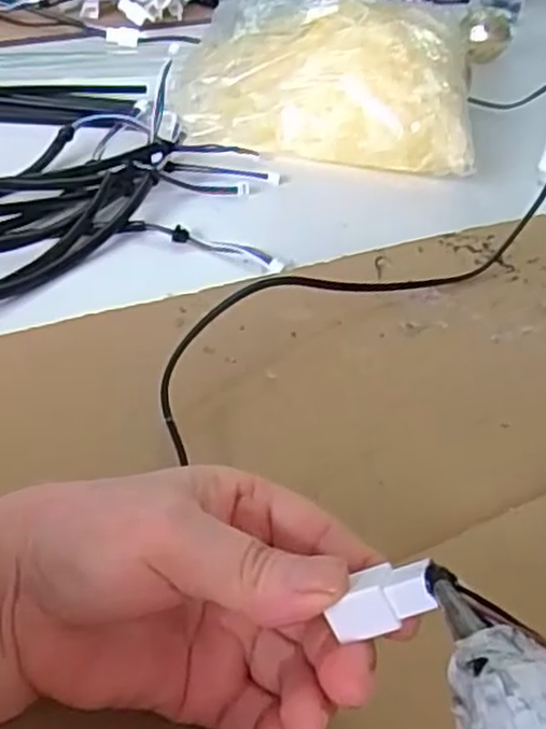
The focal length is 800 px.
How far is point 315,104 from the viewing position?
59.6 cm

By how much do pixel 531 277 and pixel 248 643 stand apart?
13.45 inches

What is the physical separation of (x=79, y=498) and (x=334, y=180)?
1.345 feet

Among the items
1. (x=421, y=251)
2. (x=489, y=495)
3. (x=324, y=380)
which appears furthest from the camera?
(x=421, y=251)

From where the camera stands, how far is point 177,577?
22.3cm

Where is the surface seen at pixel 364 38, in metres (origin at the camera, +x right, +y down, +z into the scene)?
(0.071, -0.253, 0.602)

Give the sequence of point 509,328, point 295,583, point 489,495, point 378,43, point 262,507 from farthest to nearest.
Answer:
point 378,43 → point 509,328 → point 489,495 → point 262,507 → point 295,583

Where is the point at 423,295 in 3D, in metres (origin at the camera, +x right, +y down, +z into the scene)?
(0.088, -0.041, 0.474)

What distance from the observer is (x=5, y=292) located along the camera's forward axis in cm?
42.5

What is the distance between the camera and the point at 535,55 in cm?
104.4

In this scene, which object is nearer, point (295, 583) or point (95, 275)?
point (295, 583)

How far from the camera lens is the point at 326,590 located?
0.719ft

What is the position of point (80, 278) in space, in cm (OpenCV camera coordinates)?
(-11.2, -5.0, 45.8)

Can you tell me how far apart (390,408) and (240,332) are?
0.09m

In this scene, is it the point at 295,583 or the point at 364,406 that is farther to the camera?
the point at 364,406

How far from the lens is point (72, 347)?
15.74 inches

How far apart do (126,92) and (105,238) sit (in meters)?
0.21

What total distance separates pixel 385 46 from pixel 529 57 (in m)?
0.54

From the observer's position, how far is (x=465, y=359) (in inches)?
17.07

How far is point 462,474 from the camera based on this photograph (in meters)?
0.37

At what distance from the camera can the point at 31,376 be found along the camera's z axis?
0.38 m

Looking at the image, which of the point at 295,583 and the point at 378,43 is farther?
the point at 378,43

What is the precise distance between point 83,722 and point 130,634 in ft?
0.13
